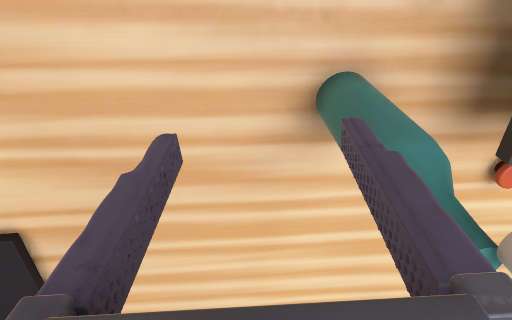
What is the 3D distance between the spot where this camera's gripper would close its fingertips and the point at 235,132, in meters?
0.244

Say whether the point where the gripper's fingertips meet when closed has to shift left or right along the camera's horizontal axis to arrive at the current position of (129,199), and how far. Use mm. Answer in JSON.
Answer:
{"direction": "left", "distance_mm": 45}

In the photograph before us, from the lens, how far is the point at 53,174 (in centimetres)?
41.7

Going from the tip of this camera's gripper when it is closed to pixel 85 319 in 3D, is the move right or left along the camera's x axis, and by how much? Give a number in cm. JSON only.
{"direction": "left", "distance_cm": 3.4}

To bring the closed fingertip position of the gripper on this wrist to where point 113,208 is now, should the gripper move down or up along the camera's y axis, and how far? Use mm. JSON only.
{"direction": "down", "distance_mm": 26}

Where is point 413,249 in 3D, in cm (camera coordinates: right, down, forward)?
(4.1, 2.3, 8.6)

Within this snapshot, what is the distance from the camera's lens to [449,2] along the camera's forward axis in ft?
1.154

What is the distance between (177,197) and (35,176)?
0.175 meters

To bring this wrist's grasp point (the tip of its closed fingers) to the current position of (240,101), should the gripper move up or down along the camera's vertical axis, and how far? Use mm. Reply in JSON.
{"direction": "up", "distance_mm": 59}

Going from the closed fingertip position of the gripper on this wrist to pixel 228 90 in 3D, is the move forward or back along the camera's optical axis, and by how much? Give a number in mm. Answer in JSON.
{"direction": "forward", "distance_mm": 212}

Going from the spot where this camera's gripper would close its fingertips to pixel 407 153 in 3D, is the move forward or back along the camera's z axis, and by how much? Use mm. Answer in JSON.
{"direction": "forward", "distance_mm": 71}

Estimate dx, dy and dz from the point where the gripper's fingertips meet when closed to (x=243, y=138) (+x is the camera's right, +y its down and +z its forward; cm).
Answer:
(-1.7, -1.7, 24.7)

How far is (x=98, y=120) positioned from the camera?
1.263 ft

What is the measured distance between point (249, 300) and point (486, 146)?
0.440 metres

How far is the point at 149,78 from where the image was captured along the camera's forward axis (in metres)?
0.365

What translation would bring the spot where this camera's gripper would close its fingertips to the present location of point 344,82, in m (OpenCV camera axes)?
(0.093, -0.073, 0.188)

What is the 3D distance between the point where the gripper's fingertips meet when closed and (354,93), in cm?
19.5

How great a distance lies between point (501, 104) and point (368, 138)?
1.288ft

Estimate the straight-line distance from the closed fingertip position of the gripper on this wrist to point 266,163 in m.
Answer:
0.270

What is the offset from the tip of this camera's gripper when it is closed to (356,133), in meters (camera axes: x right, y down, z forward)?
(0.042, -0.002, -0.023)
